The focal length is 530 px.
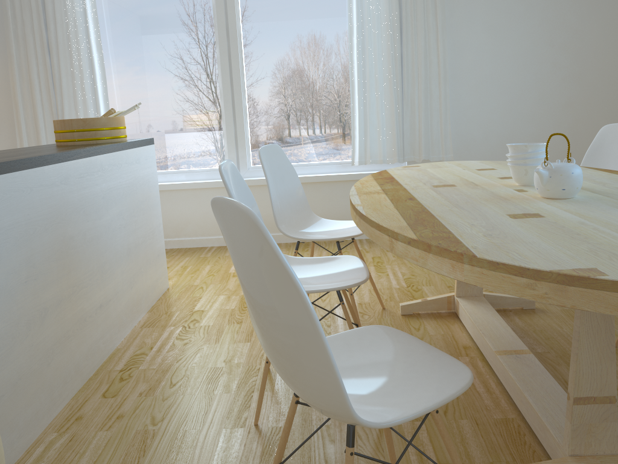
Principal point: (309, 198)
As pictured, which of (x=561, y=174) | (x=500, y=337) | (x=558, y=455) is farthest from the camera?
(x=500, y=337)

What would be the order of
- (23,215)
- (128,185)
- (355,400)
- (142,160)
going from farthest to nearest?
(142,160) > (128,185) > (23,215) > (355,400)

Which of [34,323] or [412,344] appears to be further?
[34,323]

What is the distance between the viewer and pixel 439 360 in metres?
1.24

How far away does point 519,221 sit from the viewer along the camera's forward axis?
1448 mm

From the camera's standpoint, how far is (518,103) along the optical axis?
13.7ft

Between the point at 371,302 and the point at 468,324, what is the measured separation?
24.6 inches

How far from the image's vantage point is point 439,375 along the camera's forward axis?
1.18 meters

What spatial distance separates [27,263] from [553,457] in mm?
1780

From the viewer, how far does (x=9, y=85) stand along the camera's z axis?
425 centimetres

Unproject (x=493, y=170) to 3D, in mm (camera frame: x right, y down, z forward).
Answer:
(880, -134, 2548)

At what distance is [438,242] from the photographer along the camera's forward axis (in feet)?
4.19

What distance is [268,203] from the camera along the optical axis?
4.35m

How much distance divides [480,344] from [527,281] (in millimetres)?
1320

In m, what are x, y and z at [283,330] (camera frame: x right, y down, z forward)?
(-0.05, 0.25, 0.99)

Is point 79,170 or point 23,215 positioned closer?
point 23,215

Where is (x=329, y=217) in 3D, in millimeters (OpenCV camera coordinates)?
(165, 154, 4357)

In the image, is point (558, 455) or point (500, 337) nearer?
point (558, 455)

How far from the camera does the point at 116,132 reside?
294cm

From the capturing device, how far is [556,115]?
4175 millimetres

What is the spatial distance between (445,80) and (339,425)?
2.98 m

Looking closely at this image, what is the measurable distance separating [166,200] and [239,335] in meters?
2.06

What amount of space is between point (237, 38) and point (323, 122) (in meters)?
0.95
